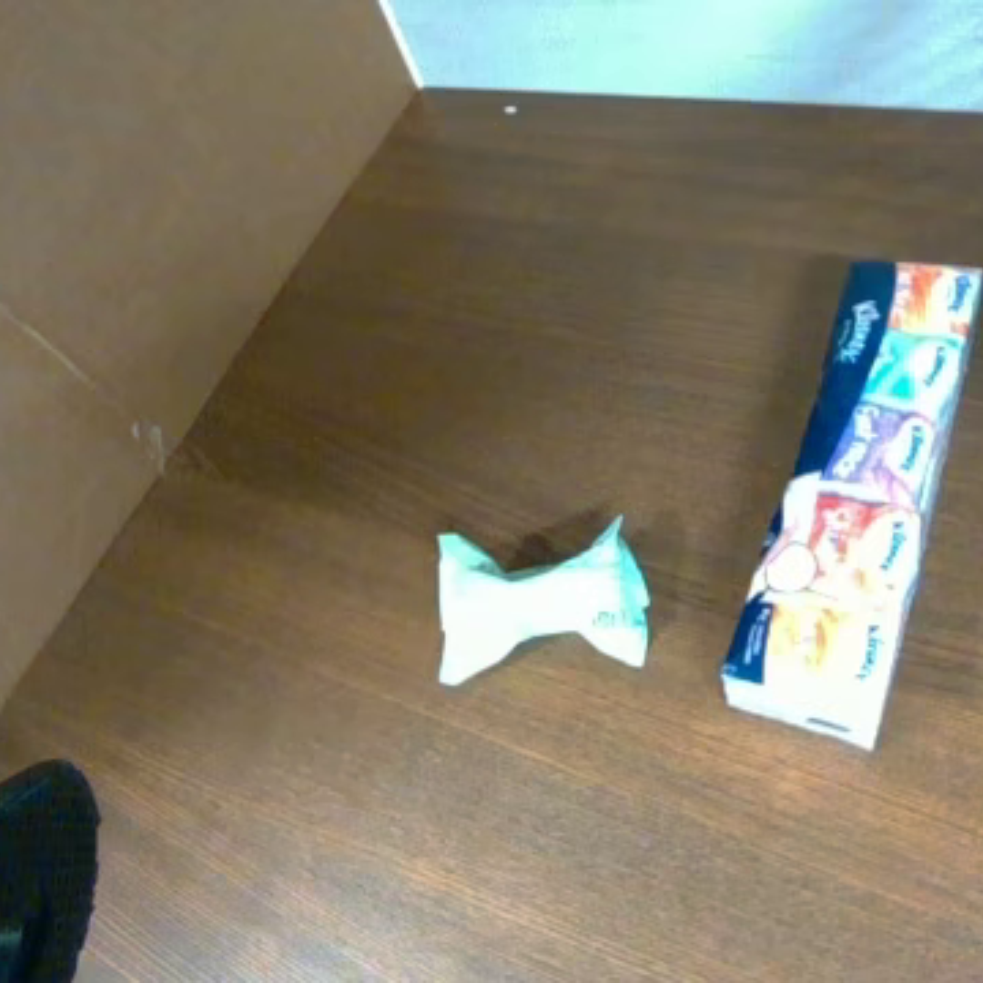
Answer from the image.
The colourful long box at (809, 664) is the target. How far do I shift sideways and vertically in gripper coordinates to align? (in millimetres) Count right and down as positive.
(106, 176)
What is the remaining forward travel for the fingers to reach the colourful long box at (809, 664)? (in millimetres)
260
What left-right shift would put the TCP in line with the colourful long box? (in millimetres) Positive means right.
106
